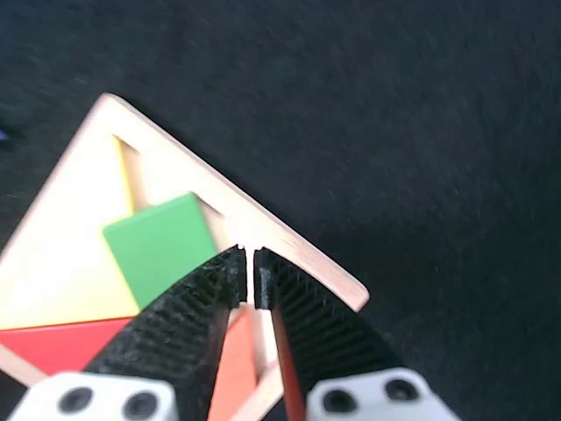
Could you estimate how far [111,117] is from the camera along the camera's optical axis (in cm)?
14.6

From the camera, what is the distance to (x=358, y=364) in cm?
8.4

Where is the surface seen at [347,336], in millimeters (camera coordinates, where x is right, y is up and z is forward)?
(17, -31, 92)

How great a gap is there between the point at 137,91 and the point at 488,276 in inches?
6.11

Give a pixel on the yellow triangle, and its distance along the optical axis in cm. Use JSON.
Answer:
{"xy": [53, 273], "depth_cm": 15.9}

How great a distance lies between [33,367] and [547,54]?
237 mm

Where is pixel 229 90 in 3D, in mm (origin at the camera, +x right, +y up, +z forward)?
(-17, 42, 147)

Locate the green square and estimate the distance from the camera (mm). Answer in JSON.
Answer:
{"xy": [162, 246], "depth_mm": 154}

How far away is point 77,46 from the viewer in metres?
0.143

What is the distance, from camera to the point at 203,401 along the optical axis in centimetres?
8.9

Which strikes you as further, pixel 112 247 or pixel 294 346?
pixel 112 247

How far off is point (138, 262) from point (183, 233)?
21mm

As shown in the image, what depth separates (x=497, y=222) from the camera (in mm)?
157

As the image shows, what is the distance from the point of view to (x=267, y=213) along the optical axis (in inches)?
6.13

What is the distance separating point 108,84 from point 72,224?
0.055 m

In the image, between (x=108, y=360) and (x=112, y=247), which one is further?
(x=112, y=247)

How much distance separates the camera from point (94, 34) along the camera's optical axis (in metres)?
0.142

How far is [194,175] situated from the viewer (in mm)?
151
